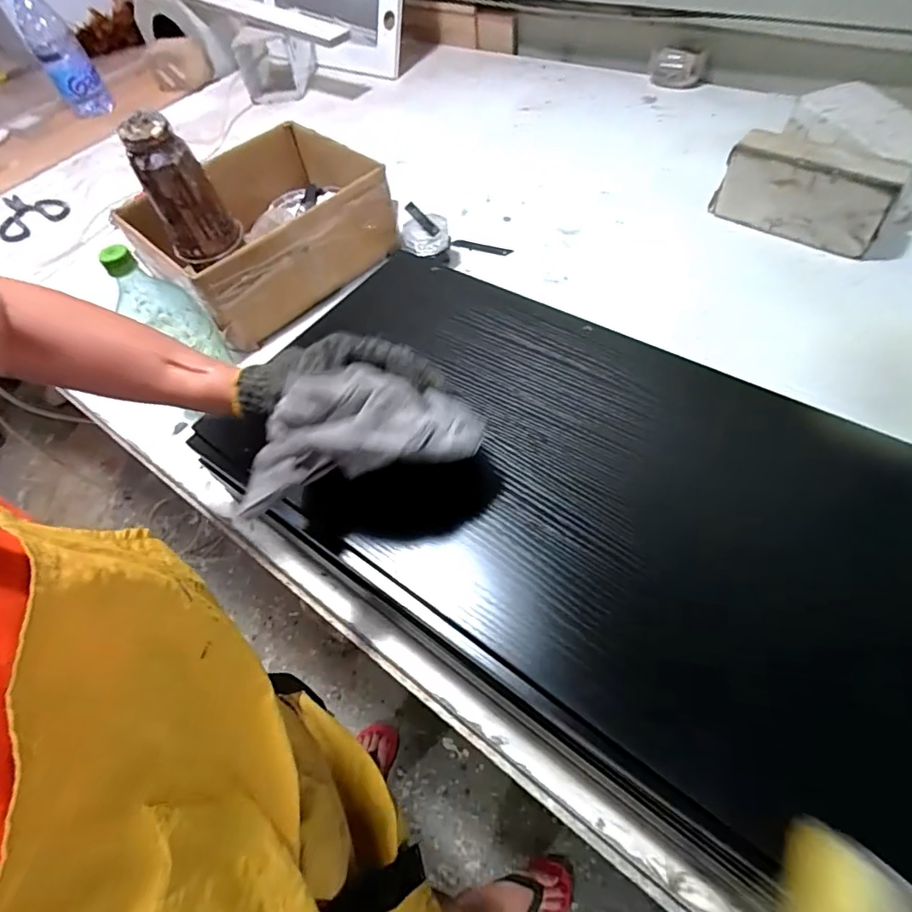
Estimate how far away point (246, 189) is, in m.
0.696
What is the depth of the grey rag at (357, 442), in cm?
36.4
